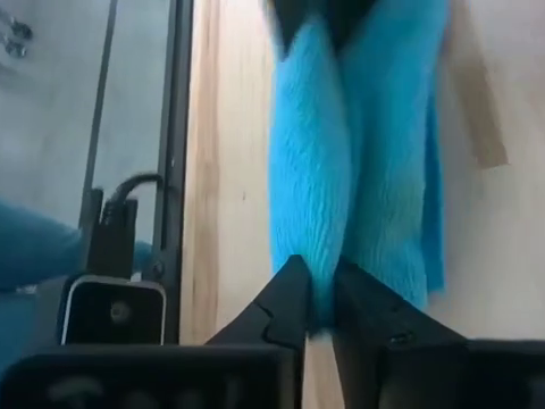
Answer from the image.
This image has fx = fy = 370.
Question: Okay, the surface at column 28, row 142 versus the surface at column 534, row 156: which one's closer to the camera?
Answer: The surface at column 534, row 156

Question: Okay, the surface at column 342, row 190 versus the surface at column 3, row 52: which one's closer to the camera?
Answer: The surface at column 342, row 190

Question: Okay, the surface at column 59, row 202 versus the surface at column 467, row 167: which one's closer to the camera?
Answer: The surface at column 467, row 167

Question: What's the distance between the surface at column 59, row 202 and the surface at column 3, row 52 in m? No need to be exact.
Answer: Around 1.49 m

